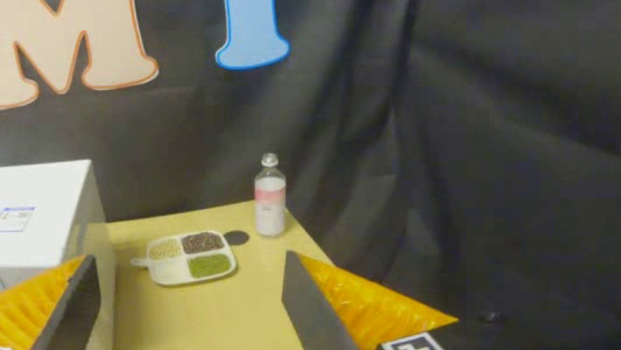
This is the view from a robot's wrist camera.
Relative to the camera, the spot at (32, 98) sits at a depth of 56.4 cm.
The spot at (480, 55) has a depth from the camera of 70.0 cm.
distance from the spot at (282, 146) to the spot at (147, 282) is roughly 44.0 cm
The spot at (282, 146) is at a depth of 84.4 cm.
